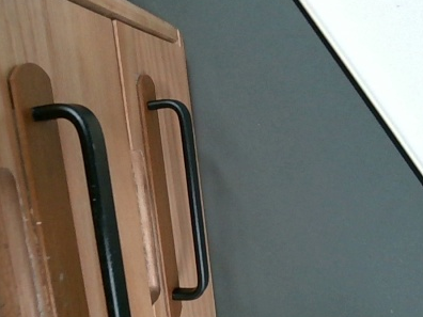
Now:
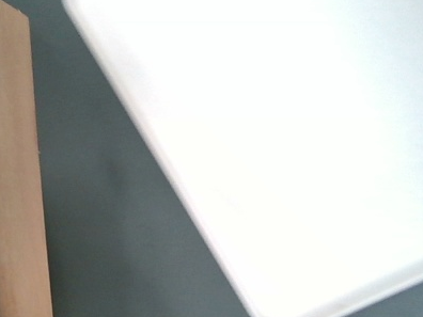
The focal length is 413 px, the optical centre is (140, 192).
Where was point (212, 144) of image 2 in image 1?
out of view
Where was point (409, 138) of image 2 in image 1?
out of view
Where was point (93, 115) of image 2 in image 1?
[295, 61]
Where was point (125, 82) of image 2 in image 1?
[331, 25]
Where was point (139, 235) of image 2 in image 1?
[343, 174]
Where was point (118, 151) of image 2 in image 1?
[322, 93]
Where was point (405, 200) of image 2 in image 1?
out of view
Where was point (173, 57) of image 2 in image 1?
out of view
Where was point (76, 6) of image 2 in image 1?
out of view
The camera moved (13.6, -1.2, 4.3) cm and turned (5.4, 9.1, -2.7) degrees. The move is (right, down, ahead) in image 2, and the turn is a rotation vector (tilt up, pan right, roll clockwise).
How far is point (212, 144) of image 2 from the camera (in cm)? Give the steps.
In image 1: out of view, so can't triangulate
Depth ≈ 36.2 cm
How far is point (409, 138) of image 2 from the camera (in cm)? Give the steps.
In image 1: out of view, so can't triangulate
Depth ≈ 32.2 cm
